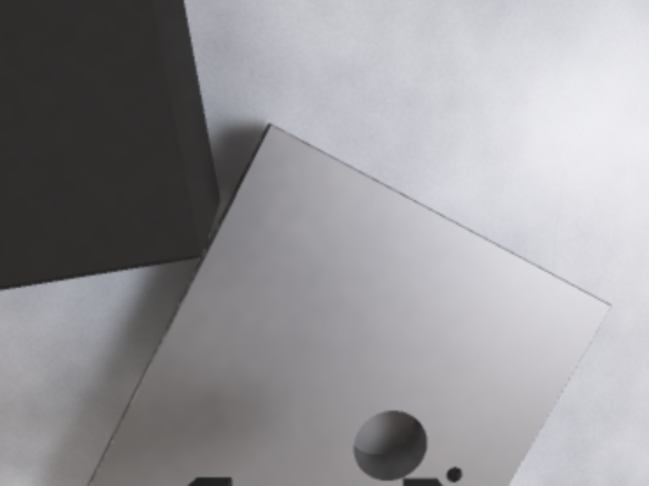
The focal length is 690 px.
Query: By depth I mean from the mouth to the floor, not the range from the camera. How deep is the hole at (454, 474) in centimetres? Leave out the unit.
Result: 0.7
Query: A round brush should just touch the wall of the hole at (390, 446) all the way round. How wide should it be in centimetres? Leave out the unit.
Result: 2.3
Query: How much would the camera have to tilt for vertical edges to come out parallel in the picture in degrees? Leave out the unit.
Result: 79
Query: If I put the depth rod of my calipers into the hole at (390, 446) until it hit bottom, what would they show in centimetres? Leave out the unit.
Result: 1.8
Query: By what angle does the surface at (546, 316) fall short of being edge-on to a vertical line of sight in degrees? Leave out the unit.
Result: 90
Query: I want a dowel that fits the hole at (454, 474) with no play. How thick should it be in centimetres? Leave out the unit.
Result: 0.5
